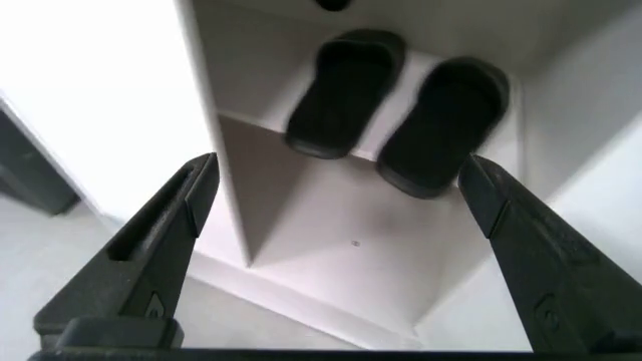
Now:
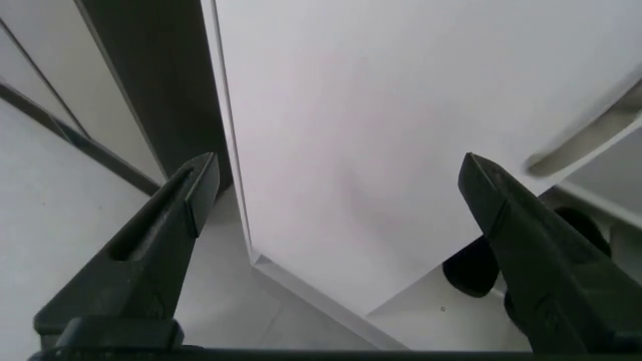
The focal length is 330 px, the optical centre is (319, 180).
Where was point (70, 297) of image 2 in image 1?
on the gripper
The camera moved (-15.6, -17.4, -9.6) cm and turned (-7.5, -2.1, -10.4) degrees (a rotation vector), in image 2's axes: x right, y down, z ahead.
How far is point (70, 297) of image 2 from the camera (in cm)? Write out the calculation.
In image 1: it moves with the camera, so can't triangulate
Estimated depth: about 7.2 cm
